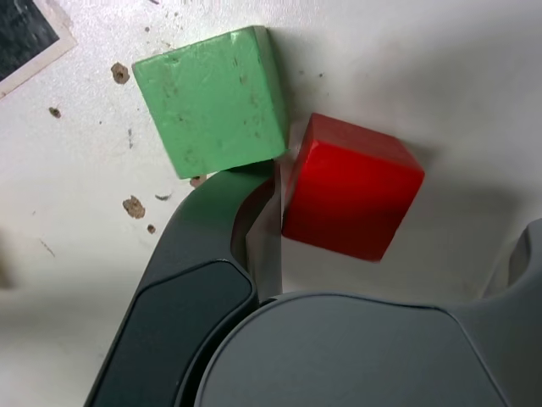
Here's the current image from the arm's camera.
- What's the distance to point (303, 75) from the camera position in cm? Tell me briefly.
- I'd estimate 13.8 centimeters.
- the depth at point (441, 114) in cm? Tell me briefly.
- About 14.1 centimeters.
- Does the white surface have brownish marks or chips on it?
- Yes, it does.
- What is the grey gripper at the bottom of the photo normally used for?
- Grasping and holding objects.
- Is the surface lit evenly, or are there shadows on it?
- There are soft shadows.
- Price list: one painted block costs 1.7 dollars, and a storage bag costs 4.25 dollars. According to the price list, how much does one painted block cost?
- One painted block costs 1.7 dollars.
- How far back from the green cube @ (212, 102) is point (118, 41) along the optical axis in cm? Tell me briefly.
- About 3.5 centimeters further away.
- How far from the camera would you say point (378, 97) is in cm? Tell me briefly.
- About 14.0 centimeters.
